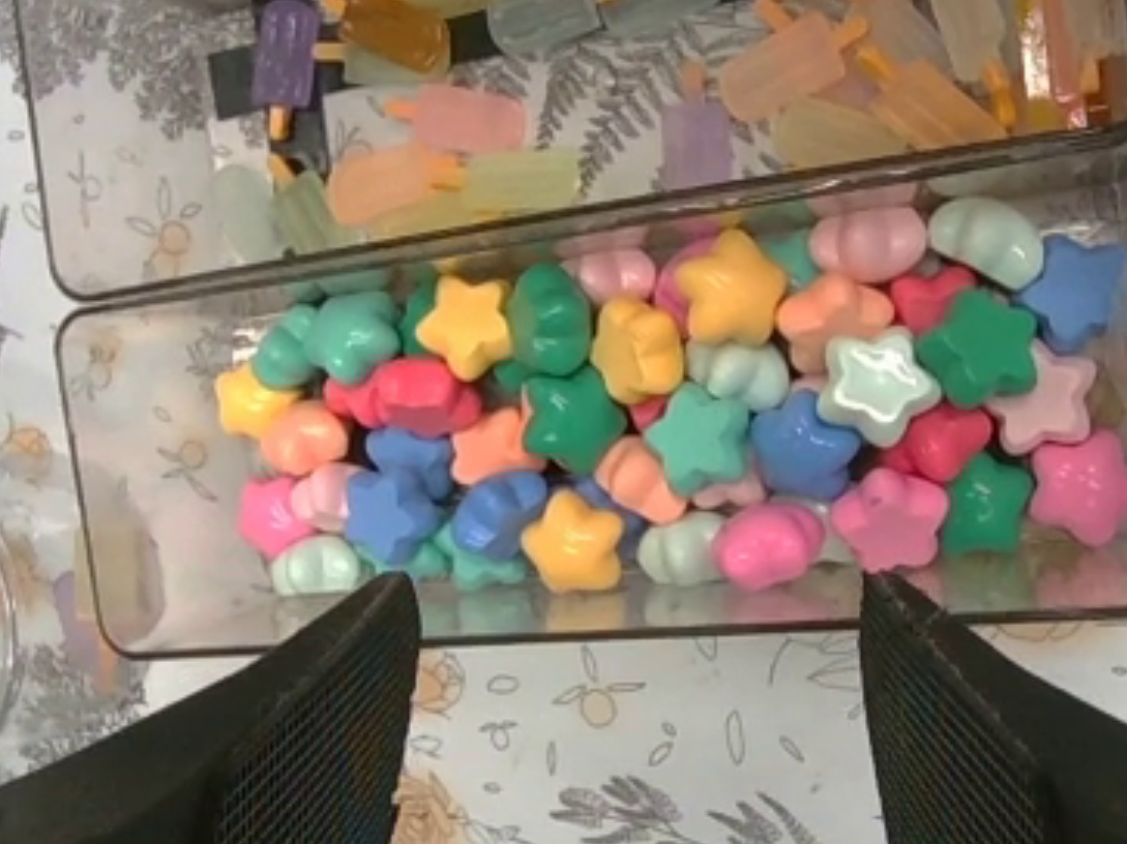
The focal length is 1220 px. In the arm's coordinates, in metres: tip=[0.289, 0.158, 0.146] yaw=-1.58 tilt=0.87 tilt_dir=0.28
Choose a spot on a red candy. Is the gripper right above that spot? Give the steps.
Red candy: at (917, 296)
Where the gripper would land: (812, 509)
Offset right in the picture ≈ 0.021 m
Offset up in the picture ≈ 0.044 m
Picture right, in the arm's axes = (cos(yaw), sin(yaw)) = (cos(-1.58), sin(-1.58)) = (-0.009, -1.000)
Picture up, in the arm's axes = (-sin(yaw), cos(yaw)) = (1.000, -0.009)
Move = offset right * picture right + offset up * picture up = 0.021 * (-0.009, -1.000) + 0.044 * (1.000, -0.009) = (0.044, -0.021) m
Target = tip + move = (0.289, 0.158) + (0.044, -0.021) = (0.333, 0.137) m
Length of the move = sqrt(0.044^2 + (-0.021)^2) = 0.049 m
Lined up (within 0.02 m)? 0.049 >= 0.02, so no
